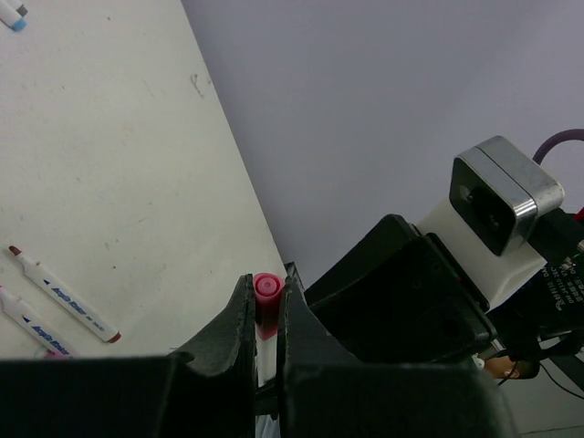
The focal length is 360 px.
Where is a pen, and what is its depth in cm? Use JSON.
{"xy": [35, 271], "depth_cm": 25.0}
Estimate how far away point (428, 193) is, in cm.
77.3
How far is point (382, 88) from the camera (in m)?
0.721
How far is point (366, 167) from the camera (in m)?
0.776
